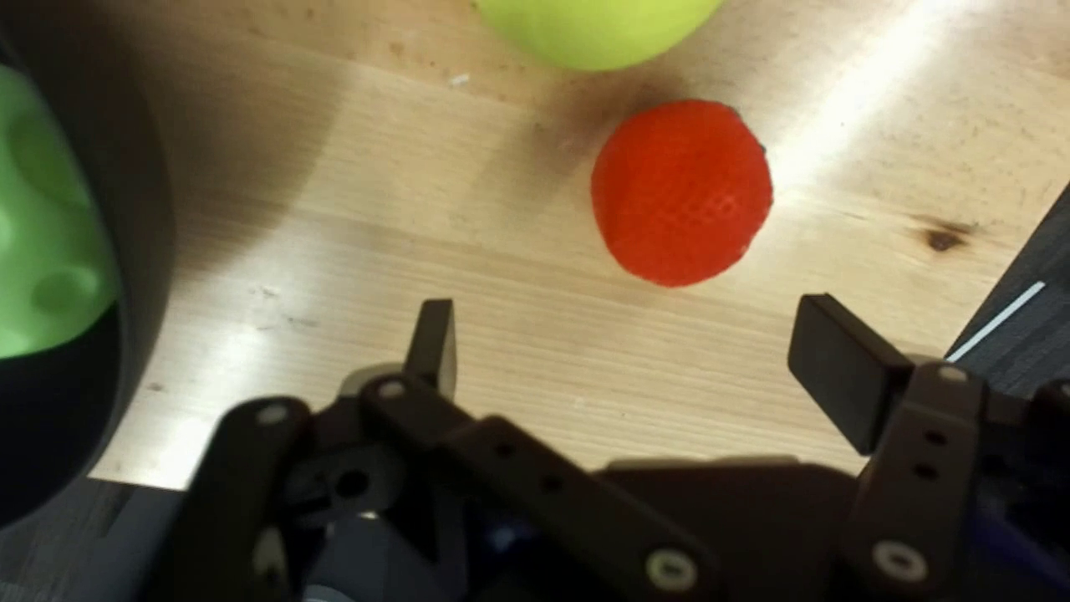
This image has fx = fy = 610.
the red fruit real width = 4.0 cm
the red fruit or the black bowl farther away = the black bowl
